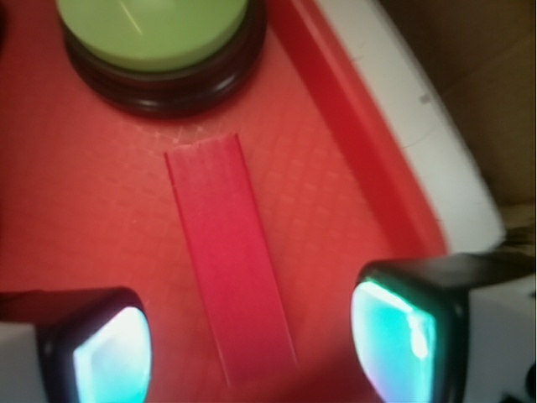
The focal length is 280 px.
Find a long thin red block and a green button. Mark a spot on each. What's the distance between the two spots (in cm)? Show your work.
Long thin red block: at (231, 252), depth ≈ 10.3 cm
Green button: at (156, 34), depth ≈ 9.3 cm
Offset in the image plane ≈ 8.1 cm
Depth offset = 10.3 − 9.3 = 1.0 cm
Total distance = √(offset in the image plane² + depth offset²) = √(8.1² + 1.0²) = 8.2 cm
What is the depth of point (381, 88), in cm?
13.4
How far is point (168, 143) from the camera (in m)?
0.12
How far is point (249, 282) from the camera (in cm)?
10.3
